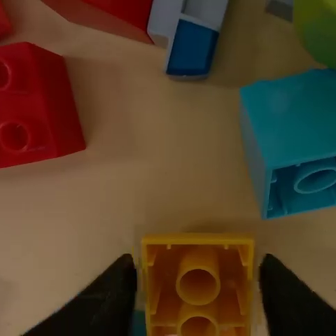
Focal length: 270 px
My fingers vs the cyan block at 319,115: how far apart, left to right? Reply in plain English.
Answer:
It's 3 centimetres to the right.
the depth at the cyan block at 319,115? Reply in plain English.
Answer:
About 7 centimetres.
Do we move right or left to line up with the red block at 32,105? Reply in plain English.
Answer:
I'm going with left.
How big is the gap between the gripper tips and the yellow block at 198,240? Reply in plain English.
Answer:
Close to 2 centimetres.
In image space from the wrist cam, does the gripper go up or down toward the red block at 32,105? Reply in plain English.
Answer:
In the picture, up.
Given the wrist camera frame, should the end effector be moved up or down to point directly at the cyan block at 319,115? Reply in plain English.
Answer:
Looks like up.
